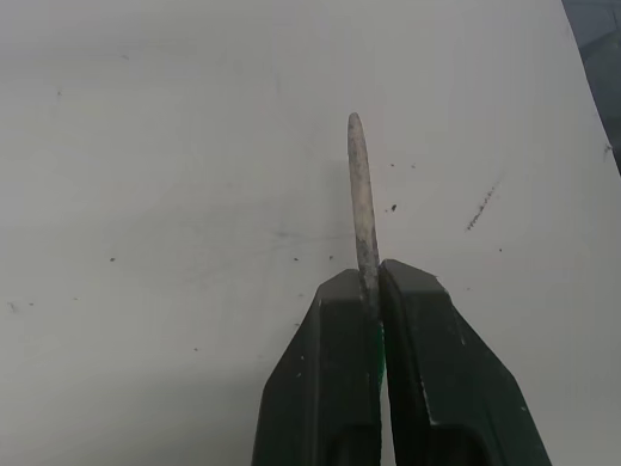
Operator: Guess how far the spot at pixel (x=148, y=300) is from the lens.
Robot: I'd estimate 12.0 cm.
Operator: depth of the spot at pixel (x=532, y=30)
Robot: The depth is 15.4 cm.
Operator: How far away does the spot at pixel (x=424, y=130) sit from the point where this was shot?
Robot: About 13.8 cm.
Operator: camera to the spot at pixel (x=259, y=129) distance pls
Robot: About 13.9 cm from the camera.
